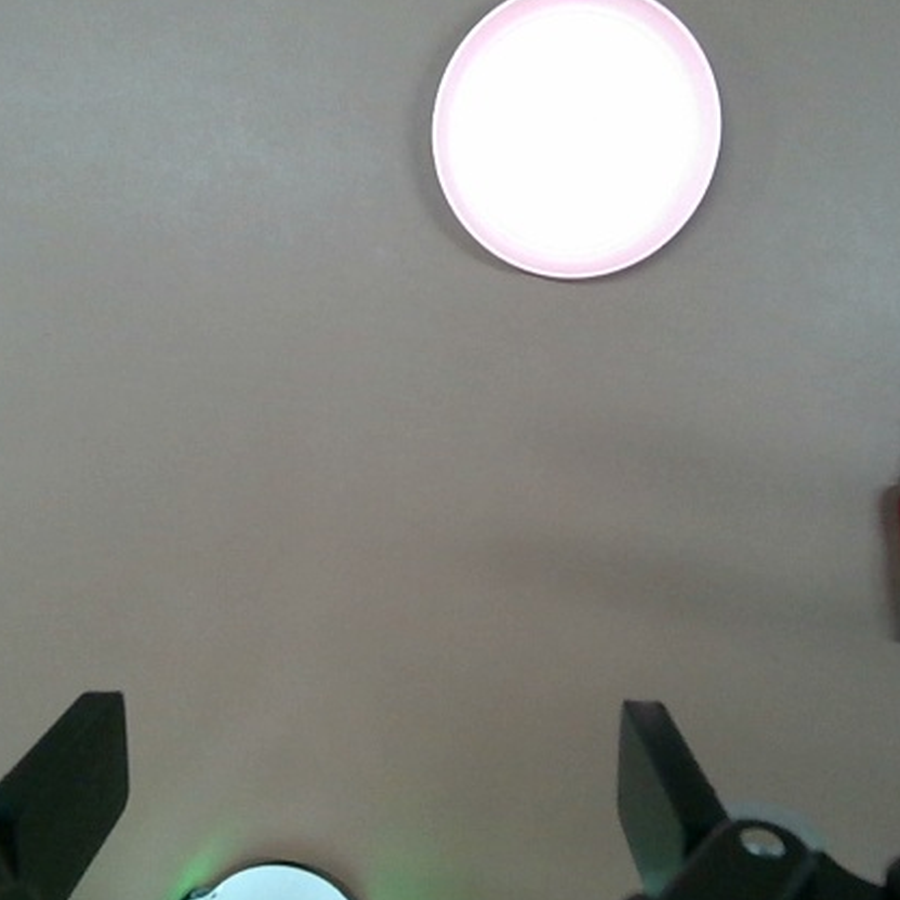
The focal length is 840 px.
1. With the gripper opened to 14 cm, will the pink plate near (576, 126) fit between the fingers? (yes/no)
No
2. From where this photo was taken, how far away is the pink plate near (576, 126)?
59.3 cm
